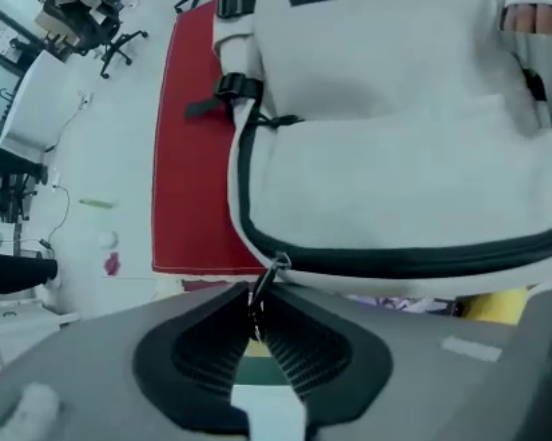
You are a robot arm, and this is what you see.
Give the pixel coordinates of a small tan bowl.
I can't tell, because I don't see any small tan bowl.

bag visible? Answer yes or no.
Yes

